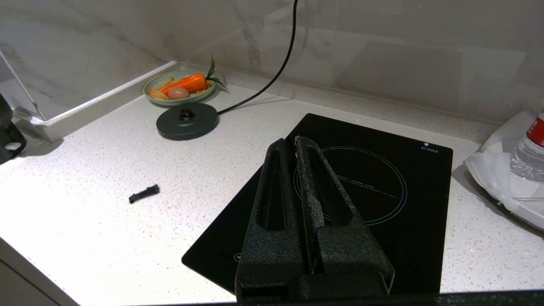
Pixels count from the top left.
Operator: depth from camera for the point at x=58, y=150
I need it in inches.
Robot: 23.0 inches
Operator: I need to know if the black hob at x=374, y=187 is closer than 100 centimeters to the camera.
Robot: Yep
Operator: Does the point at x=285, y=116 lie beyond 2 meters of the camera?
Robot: Nope
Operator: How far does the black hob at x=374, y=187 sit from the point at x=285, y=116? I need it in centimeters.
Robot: 27.7 centimeters
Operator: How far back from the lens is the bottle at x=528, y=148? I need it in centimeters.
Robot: 41.5 centimeters
